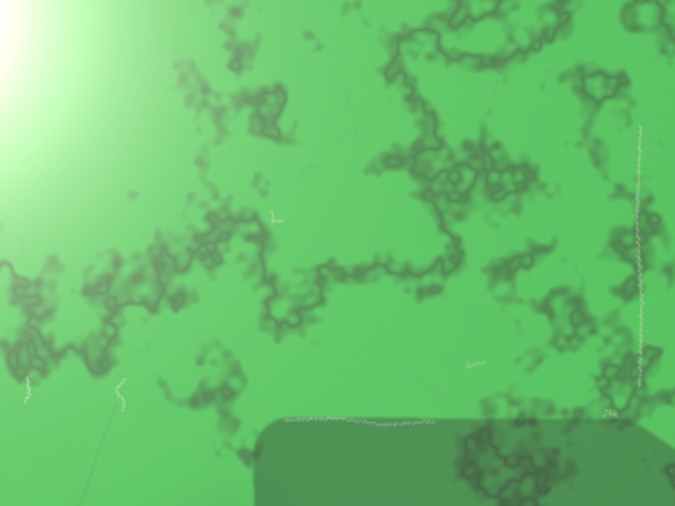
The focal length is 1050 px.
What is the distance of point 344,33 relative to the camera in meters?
0.179

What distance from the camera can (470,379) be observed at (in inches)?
7.26

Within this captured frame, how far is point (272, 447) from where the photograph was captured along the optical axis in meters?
0.178

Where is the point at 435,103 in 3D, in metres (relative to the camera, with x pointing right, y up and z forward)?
(0.016, 0.025, 0.182)

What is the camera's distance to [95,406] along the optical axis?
0.172 metres

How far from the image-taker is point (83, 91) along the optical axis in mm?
171

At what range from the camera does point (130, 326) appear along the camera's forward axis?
173 millimetres

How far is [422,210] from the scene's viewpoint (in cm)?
18.2

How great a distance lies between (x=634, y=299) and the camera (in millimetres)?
190

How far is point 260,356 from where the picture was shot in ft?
0.582
